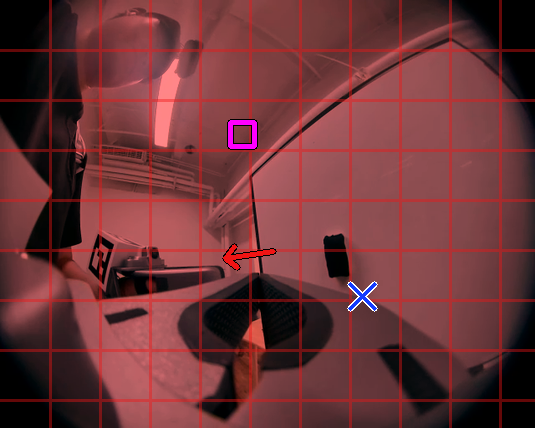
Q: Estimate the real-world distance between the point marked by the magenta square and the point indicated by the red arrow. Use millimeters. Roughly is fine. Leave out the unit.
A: 2418
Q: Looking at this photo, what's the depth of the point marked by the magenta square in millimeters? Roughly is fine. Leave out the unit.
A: 2066
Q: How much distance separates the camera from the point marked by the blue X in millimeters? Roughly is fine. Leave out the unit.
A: 249
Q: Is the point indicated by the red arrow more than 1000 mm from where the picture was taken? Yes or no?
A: yes
